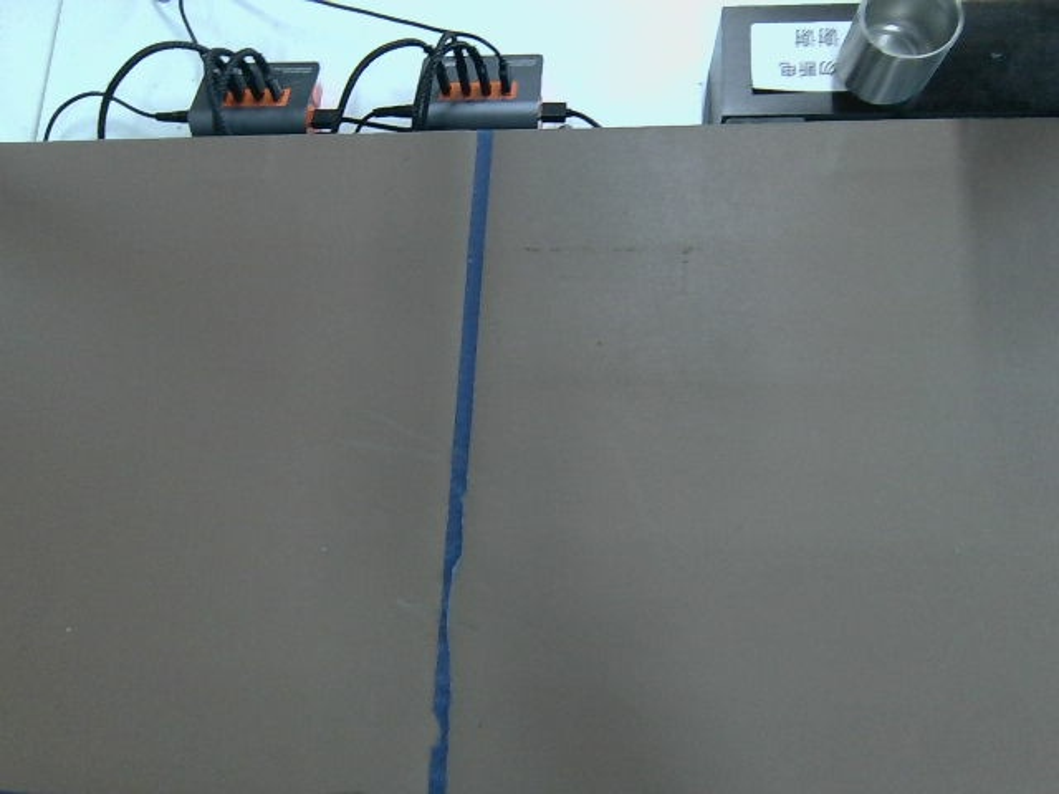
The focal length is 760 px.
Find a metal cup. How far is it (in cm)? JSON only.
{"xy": [897, 47], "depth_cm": 44.6}
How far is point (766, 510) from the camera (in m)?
0.411
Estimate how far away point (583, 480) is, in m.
0.424
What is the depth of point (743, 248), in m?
0.439
